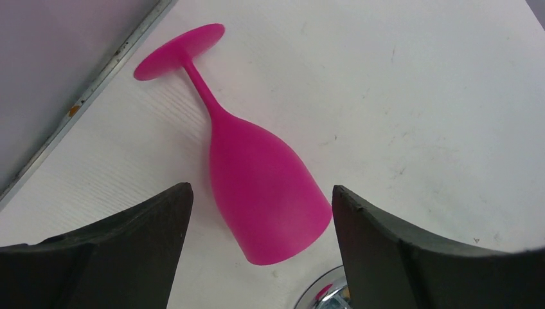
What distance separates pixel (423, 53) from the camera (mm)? 314 millimeters.
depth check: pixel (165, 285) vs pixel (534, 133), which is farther Pixel (534, 133).
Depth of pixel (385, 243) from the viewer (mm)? 80 millimeters.
